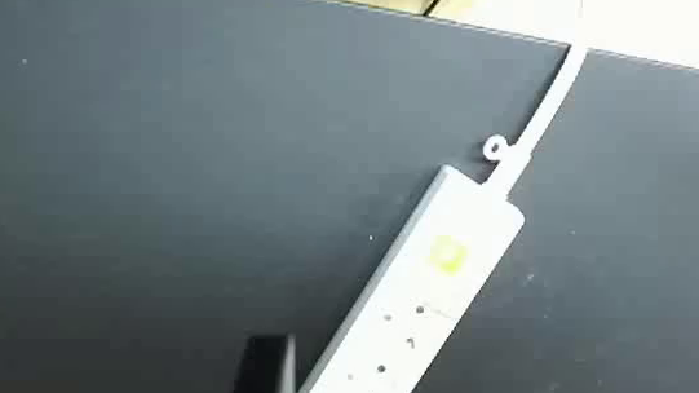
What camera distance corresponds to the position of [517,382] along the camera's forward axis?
0.571m

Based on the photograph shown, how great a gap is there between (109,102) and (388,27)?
6.32 inches

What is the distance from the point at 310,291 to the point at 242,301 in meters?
0.041

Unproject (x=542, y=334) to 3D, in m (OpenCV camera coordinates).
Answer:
(0.117, 0.083, 0.566)

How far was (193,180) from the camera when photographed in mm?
545

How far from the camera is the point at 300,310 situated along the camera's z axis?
1.835 feet

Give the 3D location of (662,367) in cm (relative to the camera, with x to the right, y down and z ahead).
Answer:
(19.2, 10.5, 57.2)

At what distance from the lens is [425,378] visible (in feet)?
1.869

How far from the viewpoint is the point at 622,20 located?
1473 millimetres

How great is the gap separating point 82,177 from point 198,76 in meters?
0.088

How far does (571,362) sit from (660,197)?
4.43 inches

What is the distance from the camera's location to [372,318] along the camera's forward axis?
21.33 inches

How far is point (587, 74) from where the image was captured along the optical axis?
1.773 ft

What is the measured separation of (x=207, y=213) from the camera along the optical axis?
54.8cm

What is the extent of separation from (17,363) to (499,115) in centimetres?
31.8

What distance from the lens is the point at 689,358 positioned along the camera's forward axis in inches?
22.50

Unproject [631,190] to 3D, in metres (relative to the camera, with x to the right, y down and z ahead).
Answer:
(0.165, -0.003, 0.552)

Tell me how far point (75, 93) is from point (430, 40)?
199mm
